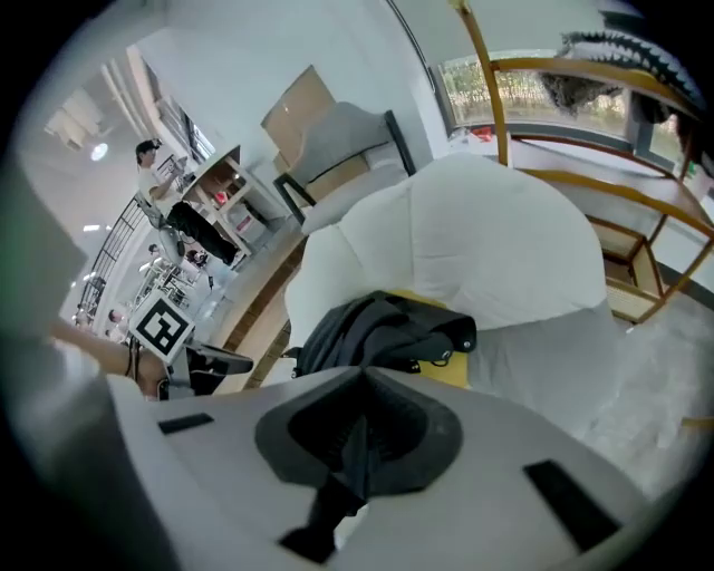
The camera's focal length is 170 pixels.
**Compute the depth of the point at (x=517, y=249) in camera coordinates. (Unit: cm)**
26.7

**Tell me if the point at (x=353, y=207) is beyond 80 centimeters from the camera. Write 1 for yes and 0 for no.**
0

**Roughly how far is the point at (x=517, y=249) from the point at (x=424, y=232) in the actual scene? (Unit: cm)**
21.9

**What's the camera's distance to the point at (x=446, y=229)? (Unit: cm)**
36.7

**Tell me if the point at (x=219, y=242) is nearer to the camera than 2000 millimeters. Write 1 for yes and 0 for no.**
1

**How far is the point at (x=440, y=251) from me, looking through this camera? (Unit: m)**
0.406

